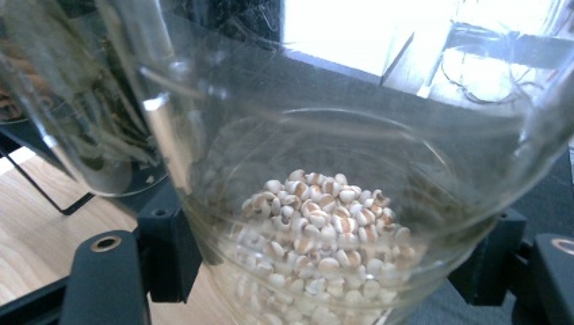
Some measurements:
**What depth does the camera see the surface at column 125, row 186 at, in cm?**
17.3

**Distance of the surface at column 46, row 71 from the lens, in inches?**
5.0

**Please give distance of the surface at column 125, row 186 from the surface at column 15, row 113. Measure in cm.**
12.7

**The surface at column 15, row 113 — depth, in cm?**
21.8

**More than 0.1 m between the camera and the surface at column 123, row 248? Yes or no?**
no

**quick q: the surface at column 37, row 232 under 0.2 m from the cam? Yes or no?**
no

